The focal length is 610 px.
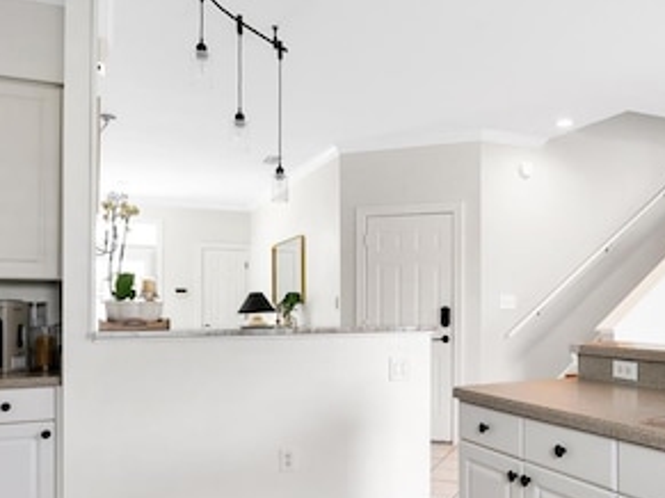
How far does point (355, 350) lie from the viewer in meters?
3.00

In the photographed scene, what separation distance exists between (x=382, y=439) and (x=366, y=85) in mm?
2256

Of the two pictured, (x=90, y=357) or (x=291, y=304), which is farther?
(x=291, y=304)

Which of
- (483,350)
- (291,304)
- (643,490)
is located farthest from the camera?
(291,304)

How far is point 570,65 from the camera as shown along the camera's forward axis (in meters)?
3.56

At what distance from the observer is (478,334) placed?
4815 mm

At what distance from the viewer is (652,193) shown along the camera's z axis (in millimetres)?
5433

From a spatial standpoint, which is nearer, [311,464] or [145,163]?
[311,464]

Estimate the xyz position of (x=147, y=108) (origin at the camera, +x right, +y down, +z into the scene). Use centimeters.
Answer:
(-131, -100, 477)

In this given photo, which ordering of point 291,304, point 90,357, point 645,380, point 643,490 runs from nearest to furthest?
point 643,490, point 645,380, point 90,357, point 291,304

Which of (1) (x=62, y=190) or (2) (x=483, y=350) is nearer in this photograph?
(1) (x=62, y=190)

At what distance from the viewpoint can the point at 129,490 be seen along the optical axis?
2.57m

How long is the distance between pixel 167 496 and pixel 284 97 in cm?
273

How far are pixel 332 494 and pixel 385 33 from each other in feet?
7.78

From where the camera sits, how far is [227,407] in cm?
275

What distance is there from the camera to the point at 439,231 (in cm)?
501

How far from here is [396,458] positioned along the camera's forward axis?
9.98 ft

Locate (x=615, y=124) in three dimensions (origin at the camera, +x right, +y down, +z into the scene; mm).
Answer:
(2563, -1102, 5325)

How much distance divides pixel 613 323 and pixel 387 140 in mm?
2380

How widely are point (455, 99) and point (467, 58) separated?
699 millimetres

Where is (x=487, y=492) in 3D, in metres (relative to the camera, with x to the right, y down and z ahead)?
(0.52, 0.81, 1.90)

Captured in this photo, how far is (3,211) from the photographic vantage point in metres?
2.81

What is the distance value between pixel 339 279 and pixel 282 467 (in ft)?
8.90
